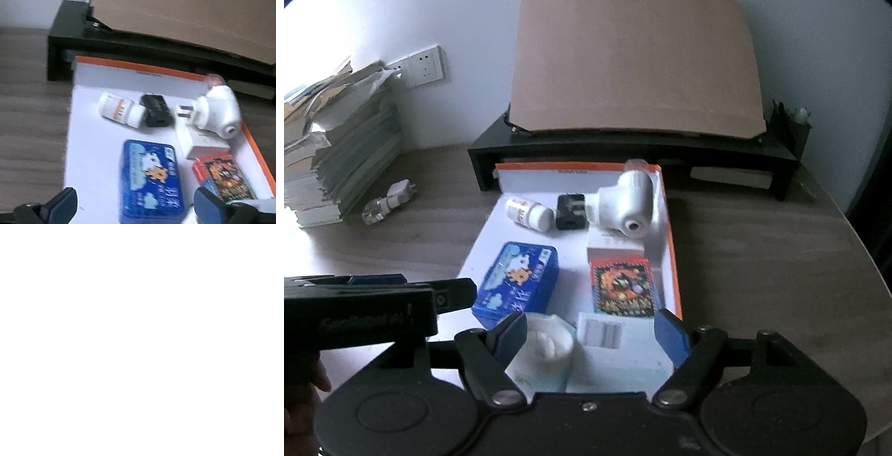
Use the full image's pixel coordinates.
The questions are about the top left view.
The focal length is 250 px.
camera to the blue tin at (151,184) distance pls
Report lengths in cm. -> 22.1 cm
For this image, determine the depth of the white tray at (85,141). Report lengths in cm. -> 28.4 cm
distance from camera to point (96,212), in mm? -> 218 mm
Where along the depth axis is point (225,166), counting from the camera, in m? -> 0.279 m
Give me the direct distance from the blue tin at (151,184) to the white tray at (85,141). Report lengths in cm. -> 10.3 cm
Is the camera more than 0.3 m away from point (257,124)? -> Yep
